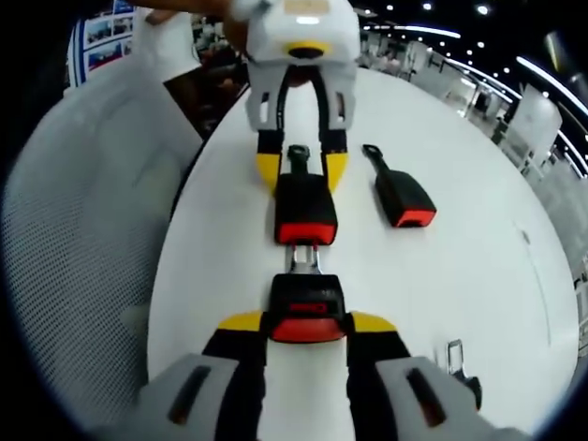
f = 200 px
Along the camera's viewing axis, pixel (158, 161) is 7.6 inches out.
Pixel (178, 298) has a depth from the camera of 5.1 inches.
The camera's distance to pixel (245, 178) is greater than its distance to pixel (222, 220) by 1.5 inches.
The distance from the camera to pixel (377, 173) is 8.5 inches.
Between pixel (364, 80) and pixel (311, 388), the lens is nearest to pixel (311, 388).
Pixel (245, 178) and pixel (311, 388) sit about 8.4 inches from each other.
